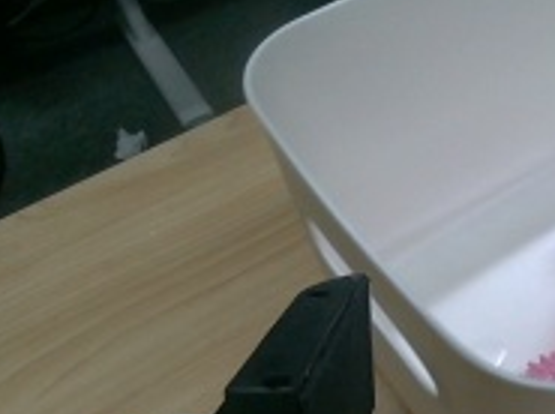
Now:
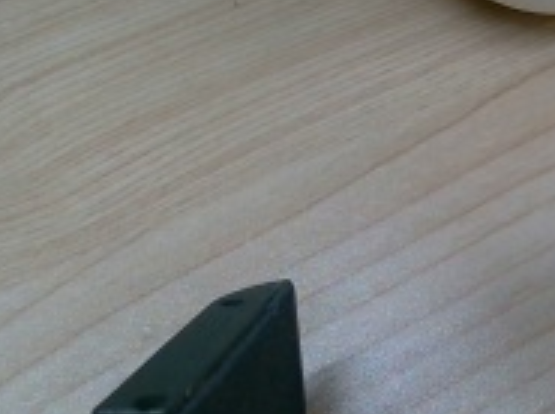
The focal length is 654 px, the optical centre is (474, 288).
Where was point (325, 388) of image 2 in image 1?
out of view
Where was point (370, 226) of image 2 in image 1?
out of view
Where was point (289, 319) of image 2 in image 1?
on the gripper
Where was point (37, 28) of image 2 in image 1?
out of view
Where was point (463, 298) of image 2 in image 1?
out of view
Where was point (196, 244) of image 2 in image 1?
out of view
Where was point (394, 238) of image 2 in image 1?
out of view
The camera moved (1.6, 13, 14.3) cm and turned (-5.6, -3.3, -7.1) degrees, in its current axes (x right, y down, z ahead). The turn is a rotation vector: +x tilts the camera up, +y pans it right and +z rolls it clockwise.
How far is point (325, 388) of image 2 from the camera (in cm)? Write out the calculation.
Same point in image 1: out of view, so can't triangulate
Estimated depth ≈ 10.6 cm
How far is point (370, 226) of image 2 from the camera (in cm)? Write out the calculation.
Same point in image 1: out of view, so can't triangulate
Estimated depth ≈ 12.1 cm
